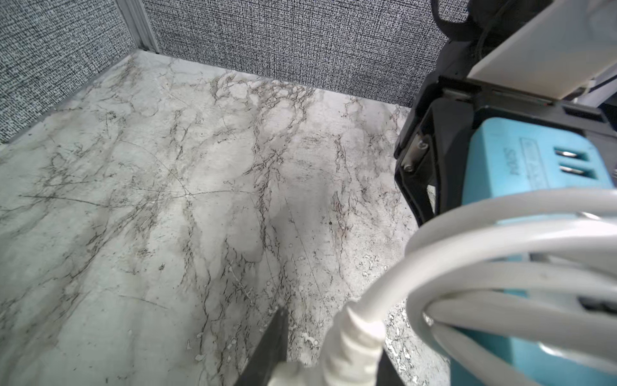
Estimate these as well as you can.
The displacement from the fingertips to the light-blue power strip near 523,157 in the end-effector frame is 0.08 m to the right, 0.06 m up and 0.02 m forward.
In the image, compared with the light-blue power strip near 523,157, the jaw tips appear lower.
